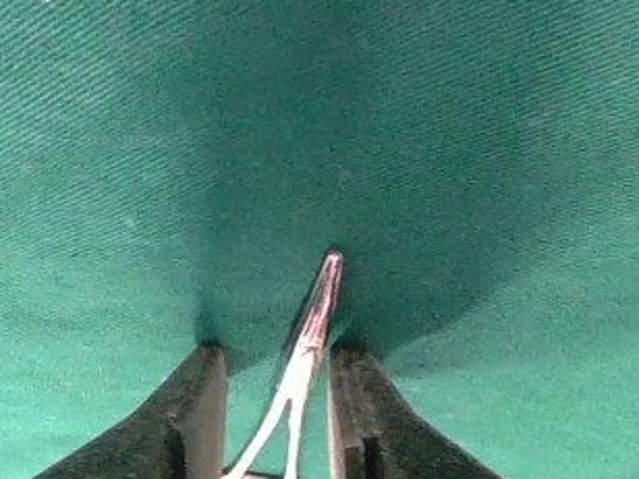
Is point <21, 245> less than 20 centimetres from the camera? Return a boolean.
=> true
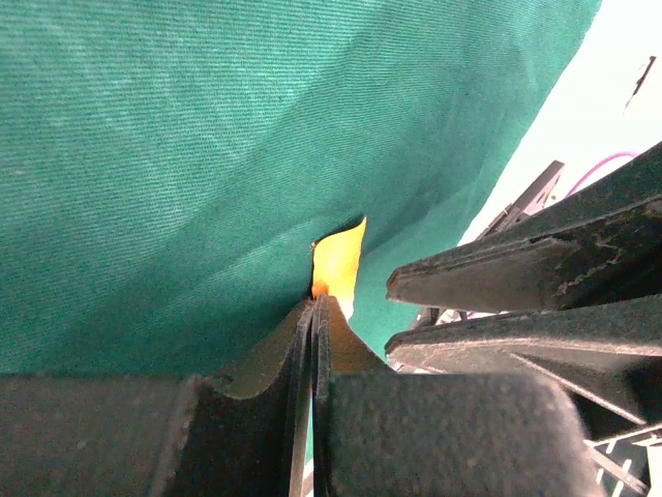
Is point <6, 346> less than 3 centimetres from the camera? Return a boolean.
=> false
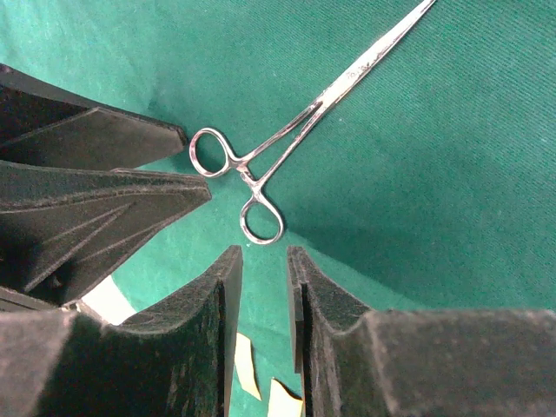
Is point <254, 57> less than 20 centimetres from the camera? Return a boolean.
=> true
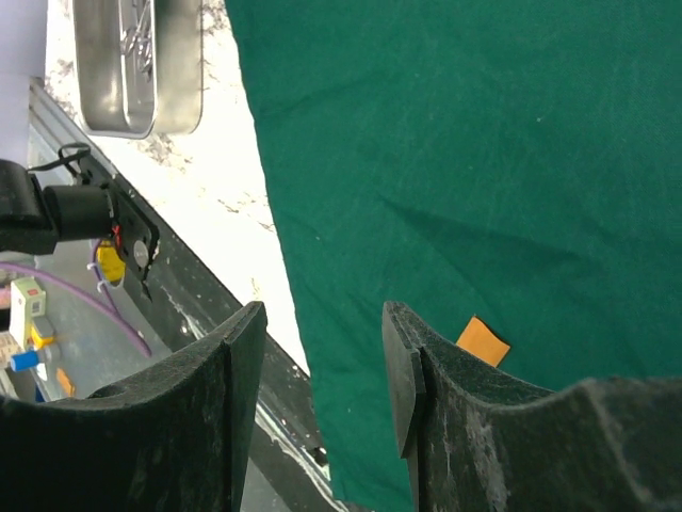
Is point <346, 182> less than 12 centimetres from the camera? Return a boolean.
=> false
